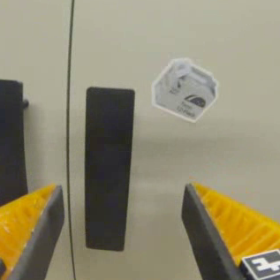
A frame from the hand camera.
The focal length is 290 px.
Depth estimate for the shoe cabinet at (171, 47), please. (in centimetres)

19.0 cm

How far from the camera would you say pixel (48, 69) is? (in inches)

7.7 in

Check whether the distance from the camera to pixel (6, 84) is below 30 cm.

yes

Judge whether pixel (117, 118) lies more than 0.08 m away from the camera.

yes

